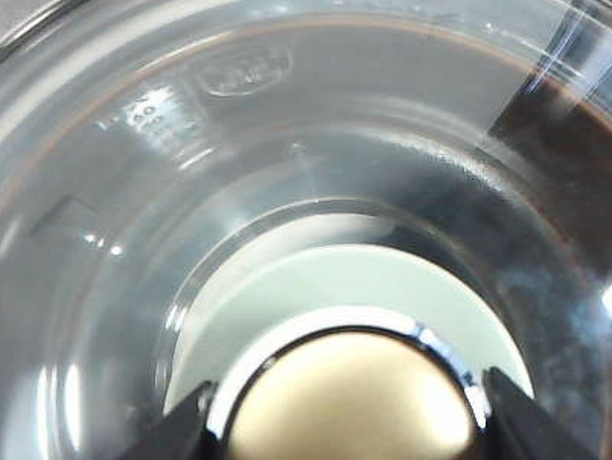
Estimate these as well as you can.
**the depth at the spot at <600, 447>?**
19.6 centimetres

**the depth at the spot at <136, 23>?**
17.6 centimetres

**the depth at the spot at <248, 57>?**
19.1 centimetres

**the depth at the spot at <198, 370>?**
13.0 centimetres

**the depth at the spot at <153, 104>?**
19.1 centimetres

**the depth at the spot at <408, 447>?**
10.1 centimetres

